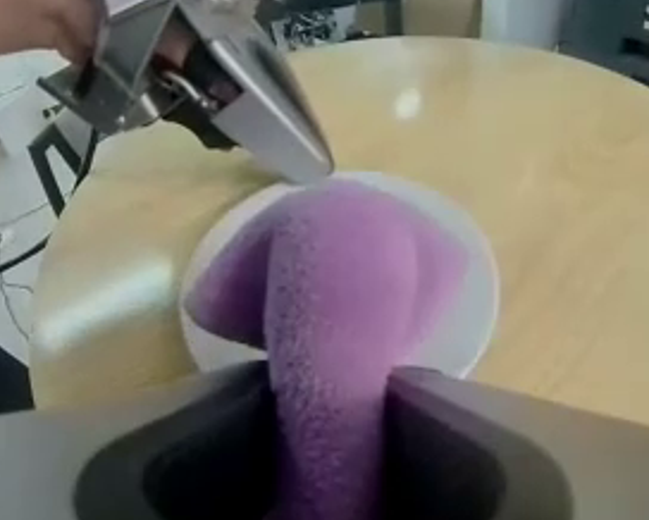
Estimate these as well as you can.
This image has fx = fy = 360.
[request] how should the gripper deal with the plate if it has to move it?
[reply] Grip it by the rim and keep it level so nothing slides off.
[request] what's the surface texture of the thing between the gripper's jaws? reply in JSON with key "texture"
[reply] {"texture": "soft and fuzzy"}
[request] Which one's further back, the surface at (557, 354) or the surface at (392, 98)?
[reply] The surface at (392, 98).
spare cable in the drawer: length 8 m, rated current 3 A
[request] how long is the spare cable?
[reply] 8 m
[request] How far is the purple cloth at (337, 294) from where the picture was taken?
[reply] 3.7 in.
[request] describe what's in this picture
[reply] A gripper holds a soft purple cloth over a white plate on a round light wood table, with a hand holding a metallic device nearby.
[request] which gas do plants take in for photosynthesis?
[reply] carbon dioxide
